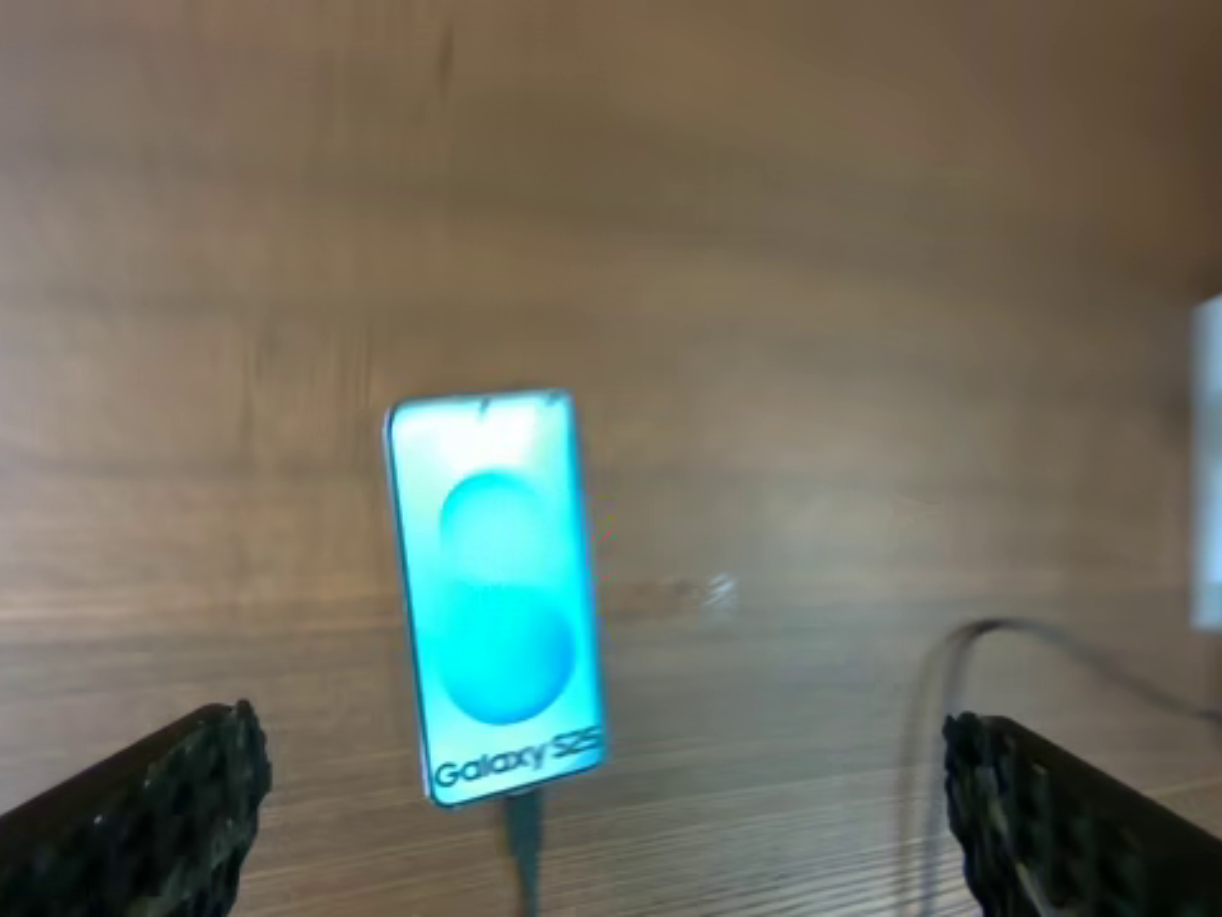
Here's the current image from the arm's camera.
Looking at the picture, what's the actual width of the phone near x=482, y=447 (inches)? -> For the phone near x=482, y=447, the width is 2.7 in.
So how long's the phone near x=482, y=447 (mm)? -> The span of the phone near x=482, y=447 along its longest direction is 144 mm.
